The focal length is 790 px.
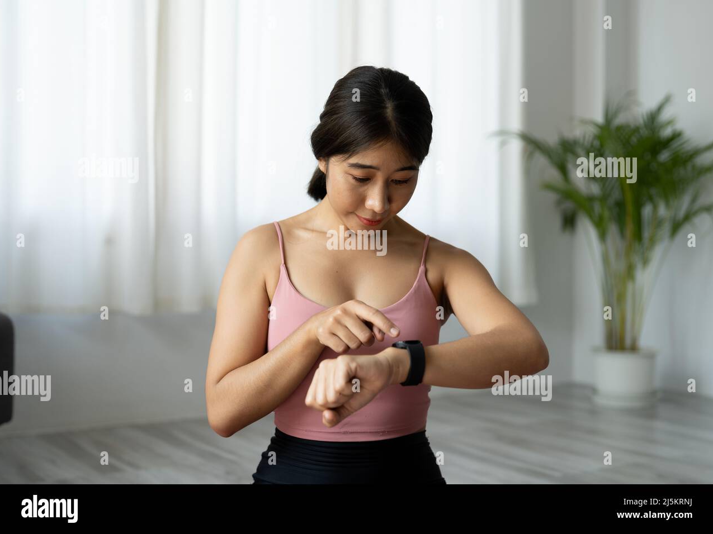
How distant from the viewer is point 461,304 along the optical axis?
1277mm

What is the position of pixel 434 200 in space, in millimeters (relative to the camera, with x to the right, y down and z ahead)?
(441, -376, 4433)

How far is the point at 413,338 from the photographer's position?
1.21m

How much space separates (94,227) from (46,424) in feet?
3.00

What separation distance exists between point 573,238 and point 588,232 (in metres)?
0.16

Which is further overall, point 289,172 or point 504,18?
point 504,18

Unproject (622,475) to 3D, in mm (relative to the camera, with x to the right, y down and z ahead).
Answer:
(1016, 797, 3007)

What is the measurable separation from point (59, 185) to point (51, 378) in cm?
87

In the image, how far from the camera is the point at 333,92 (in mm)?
1254

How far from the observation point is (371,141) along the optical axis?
1.17m

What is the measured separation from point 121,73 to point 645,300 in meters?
3.28

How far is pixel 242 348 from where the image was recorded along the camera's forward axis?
120cm

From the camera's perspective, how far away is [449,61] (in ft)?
14.9

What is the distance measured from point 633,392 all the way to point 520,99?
1847 mm

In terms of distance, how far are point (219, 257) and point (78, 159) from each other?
2.59ft

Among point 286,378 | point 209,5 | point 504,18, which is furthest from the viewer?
point 504,18

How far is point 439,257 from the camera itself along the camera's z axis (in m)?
1.30

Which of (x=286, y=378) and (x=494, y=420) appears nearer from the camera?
(x=286, y=378)

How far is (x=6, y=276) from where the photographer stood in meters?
3.36

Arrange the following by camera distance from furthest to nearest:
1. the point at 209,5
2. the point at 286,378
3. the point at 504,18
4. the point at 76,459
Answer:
the point at 504,18, the point at 209,5, the point at 76,459, the point at 286,378

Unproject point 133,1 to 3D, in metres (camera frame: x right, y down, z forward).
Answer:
(-0.99, -1.18, 3.49)

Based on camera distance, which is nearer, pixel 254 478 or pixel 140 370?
pixel 254 478

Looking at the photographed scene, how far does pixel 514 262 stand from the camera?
4730mm
